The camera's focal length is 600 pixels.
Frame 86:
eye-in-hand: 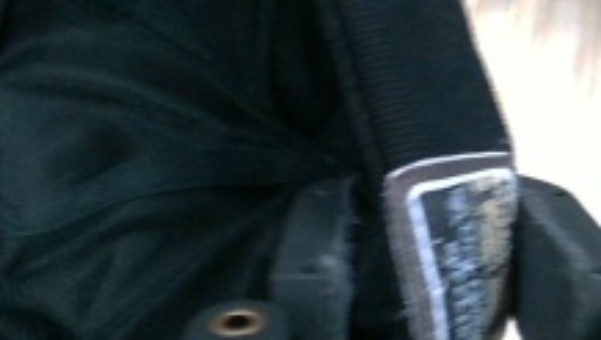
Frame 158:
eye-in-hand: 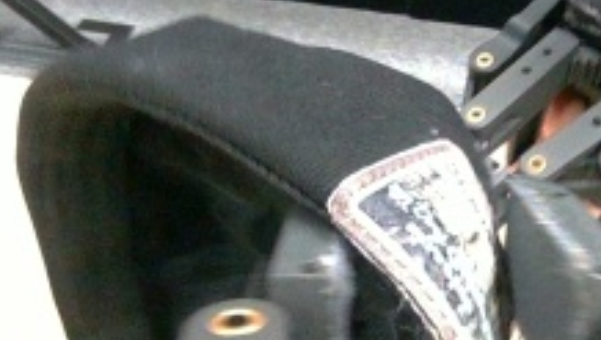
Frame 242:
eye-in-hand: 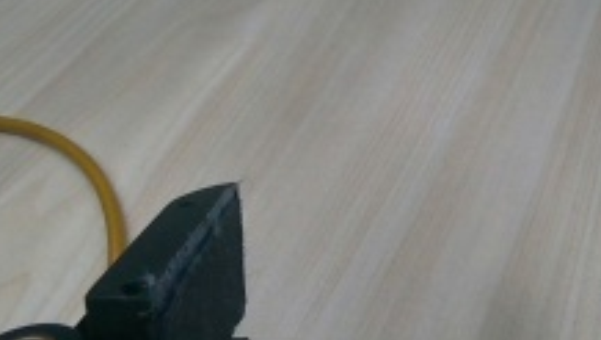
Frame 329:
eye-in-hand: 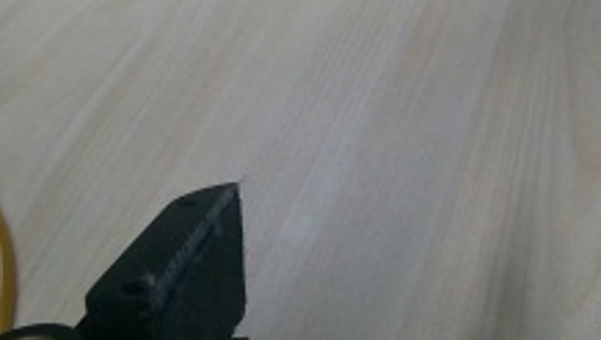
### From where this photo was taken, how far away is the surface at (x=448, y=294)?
From where the picture was taken, the surface at (x=448, y=294) is about 15.0 centimeters away.

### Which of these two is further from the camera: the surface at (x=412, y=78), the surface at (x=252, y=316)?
For the surface at (x=412, y=78) versus the surface at (x=252, y=316), the deeper object is the surface at (x=412, y=78).

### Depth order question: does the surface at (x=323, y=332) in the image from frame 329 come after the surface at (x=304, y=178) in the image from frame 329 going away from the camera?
no

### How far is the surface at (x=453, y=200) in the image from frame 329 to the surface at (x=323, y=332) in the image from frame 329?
The segment joining the surface at (x=453, y=200) in the image from frame 329 and the surface at (x=323, y=332) in the image from frame 329 has a length of 5.2 centimeters.

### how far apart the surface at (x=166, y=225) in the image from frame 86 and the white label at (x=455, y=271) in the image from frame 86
The direct distance between the surface at (x=166, y=225) in the image from frame 86 and the white label at (x=455, y=271) in the image from frame 86 works out to 14.5 centimeters.

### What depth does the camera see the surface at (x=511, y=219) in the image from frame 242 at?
Relative to the camera, the surface at (x=511, y=219) in the image from frame 242 sits at a depth of 17.3 centimeters.

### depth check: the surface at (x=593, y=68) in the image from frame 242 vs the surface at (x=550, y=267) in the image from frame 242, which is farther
Comparing the surface at (x=550, y=267) in the image from frame 242 and the surface at (x=593, y=68) in the image from frame 242, the more distant object is the surface at (x=593, y=68) in the image from frame 242.

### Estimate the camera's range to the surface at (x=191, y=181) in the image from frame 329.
The depth of the surface at (x=191, y=181) in the image from frame 329 is 18.5 centimeters.

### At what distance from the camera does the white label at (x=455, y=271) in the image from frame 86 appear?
Looking through the camera, the white label at (x=455, y=271) in the image from frame 86 is about 7.9 centimeters away.

